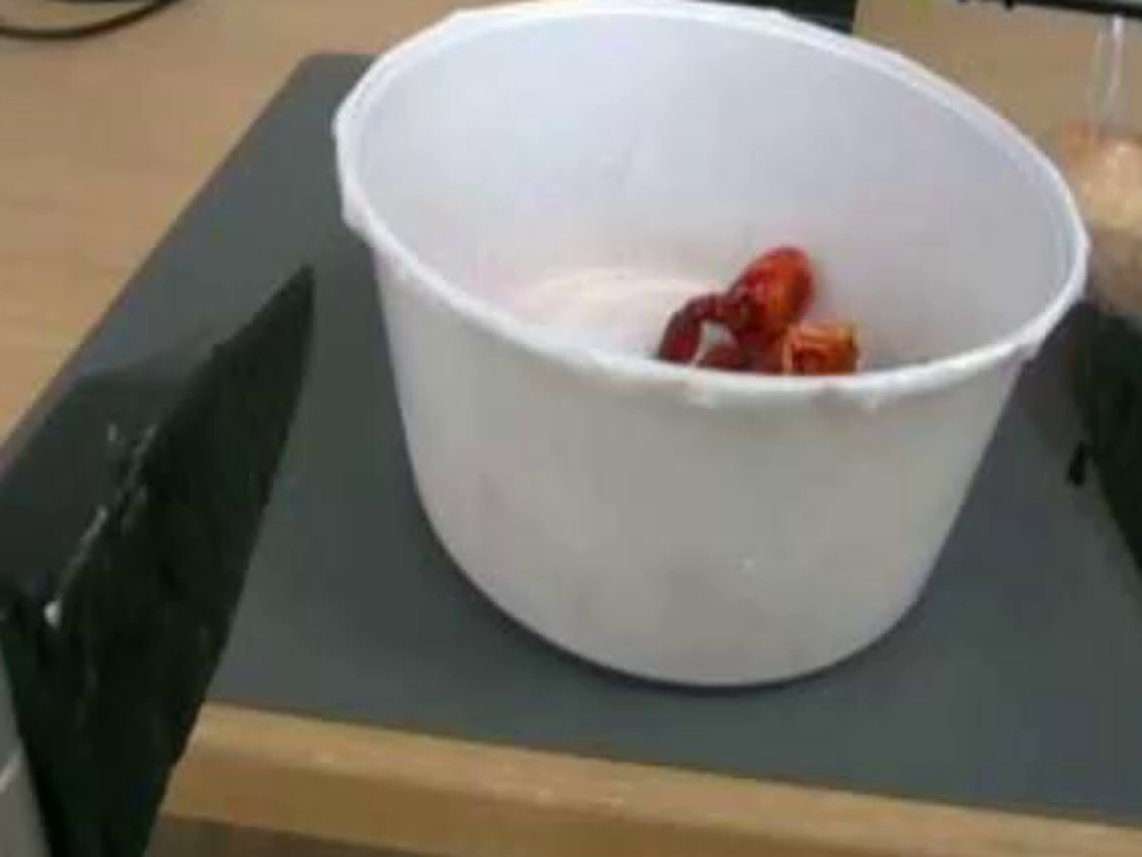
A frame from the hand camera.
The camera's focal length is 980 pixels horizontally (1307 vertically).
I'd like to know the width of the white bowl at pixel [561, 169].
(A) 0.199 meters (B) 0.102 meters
A
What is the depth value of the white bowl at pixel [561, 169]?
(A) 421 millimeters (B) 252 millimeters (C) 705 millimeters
A
